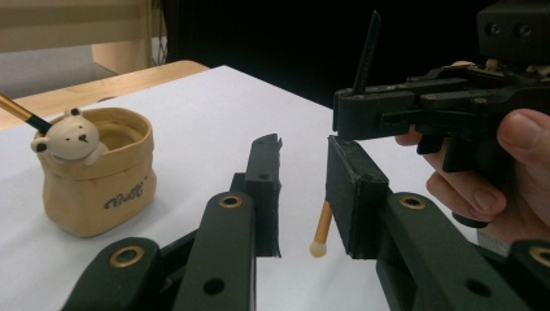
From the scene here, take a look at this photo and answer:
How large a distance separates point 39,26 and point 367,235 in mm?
1743

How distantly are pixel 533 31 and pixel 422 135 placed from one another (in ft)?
0.251

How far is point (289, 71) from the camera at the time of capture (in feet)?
4.068

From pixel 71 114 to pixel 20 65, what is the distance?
233.4 centimetres

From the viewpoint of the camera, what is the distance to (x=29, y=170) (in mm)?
266

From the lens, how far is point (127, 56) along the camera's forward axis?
1.875 meters

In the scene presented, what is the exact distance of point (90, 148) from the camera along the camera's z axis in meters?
0.180

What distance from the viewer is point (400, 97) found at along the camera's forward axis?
145 millimetres

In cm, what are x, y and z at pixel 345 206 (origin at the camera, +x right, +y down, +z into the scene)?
(2.1, 1.5, 8.5)

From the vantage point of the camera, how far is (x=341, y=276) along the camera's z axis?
9.62 inches

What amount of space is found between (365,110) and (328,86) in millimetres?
1083

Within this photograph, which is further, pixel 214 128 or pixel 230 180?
pixel 214 128

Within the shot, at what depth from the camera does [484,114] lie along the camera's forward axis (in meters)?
0.135

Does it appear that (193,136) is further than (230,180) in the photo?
Yes

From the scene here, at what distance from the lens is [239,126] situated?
413 millimetres

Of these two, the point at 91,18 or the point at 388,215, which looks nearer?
the point at 388,215

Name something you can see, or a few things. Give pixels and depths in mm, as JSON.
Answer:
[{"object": "bear figurine pot", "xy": [69, 135], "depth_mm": 170}]

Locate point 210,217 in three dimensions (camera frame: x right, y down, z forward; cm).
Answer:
(-1.6, 1.5, 6.8)
